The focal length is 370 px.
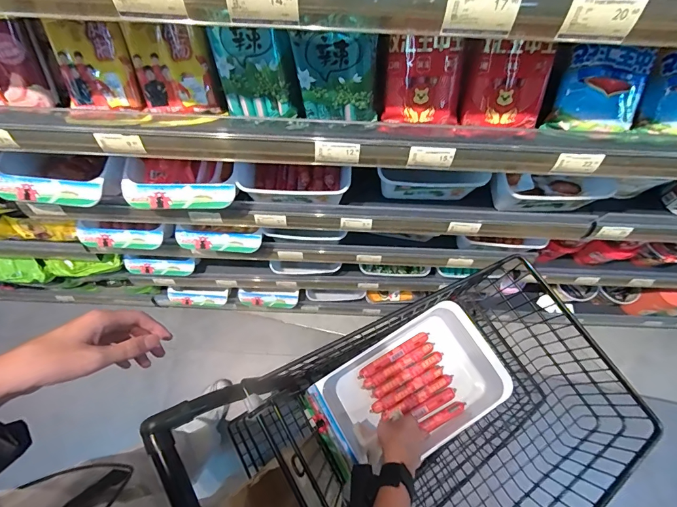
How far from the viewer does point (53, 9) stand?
0.364 m

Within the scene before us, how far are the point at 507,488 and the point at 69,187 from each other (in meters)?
1.016

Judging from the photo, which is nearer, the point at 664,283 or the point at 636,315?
the point at 664,283

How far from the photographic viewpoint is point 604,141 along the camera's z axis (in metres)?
0.526

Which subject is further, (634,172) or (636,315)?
(636,315)

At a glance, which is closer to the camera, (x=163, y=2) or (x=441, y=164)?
(x=163, y=2)

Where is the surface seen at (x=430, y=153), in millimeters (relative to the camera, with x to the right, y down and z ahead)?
(135, -148, 546)

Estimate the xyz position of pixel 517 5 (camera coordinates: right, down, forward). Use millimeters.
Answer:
(162, -225, 335)

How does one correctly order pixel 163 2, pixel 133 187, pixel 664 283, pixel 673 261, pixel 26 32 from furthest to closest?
1. pixel 664 283
2. pixel 673 261
3. pixel 133 187
4. pixel 26 32
5. pixel 163 2

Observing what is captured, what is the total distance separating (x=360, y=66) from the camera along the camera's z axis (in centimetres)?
44.0

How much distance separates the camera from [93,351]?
37.7cm

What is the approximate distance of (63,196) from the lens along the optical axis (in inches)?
27.99

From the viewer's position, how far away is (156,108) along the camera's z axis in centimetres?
52.1

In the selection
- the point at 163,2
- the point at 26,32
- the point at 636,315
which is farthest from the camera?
the point at 636,315

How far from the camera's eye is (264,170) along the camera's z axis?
2.437 ft

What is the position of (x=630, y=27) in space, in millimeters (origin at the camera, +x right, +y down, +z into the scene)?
(274, -212, 346)

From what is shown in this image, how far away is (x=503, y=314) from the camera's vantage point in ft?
4.261

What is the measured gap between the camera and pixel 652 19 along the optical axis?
340mm

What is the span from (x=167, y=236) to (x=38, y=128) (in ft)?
1.444

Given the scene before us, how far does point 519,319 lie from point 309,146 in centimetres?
103.6

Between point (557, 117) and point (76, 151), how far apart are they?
0.728 meters

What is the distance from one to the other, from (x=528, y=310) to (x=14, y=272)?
1685 mm

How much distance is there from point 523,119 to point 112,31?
1.816 ft
